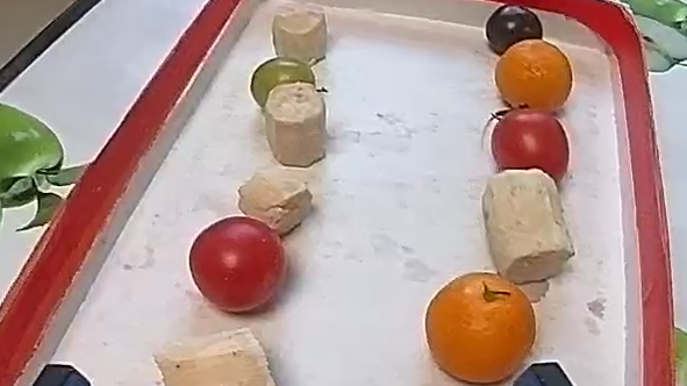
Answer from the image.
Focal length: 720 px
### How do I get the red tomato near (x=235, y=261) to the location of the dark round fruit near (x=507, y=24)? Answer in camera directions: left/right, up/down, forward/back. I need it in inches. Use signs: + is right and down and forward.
(4.9, -4.1, 4.3)

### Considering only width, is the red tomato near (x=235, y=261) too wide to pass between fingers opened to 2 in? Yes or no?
no

